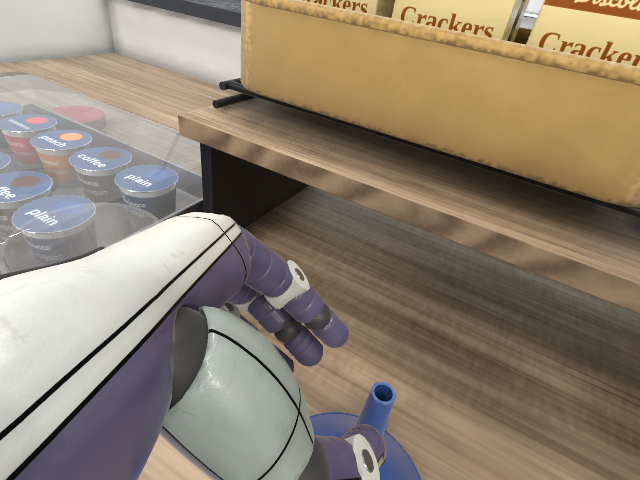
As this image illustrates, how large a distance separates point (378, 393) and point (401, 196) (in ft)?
0.462

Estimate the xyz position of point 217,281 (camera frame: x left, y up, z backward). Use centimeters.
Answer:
(2.7, -1.1, -10.0)

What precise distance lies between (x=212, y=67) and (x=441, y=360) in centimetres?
94.3

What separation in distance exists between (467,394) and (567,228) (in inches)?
6.48

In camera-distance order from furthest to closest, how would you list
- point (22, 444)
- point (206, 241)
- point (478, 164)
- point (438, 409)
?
point (438, 409), point (478, 164), point (206, 241), point (22, 444)

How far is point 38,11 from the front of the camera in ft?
3.097

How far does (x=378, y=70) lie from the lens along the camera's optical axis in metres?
0.281

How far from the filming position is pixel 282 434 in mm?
84

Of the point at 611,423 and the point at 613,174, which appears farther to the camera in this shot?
the point at 611,423

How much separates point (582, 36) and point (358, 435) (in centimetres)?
28.1

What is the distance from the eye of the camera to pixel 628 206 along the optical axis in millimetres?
247

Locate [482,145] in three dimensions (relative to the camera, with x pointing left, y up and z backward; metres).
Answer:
(-0.116, 0.067, -0.269)

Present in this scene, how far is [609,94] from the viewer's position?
222mm

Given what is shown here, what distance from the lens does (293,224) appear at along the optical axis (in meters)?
0.515

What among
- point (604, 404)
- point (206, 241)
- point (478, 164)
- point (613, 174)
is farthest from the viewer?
point (604, 404)

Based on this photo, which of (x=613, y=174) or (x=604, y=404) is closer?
(x=613, y=174)

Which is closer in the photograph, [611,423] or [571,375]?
[611,423]

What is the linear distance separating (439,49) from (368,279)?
25.7 cm

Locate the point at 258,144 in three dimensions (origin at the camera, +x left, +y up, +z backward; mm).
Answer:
(52, 80, -318)

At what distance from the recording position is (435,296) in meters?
0.433

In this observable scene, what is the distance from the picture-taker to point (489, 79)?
0.249 m

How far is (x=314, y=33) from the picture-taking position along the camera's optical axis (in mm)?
292

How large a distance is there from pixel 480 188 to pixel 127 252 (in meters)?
0.281
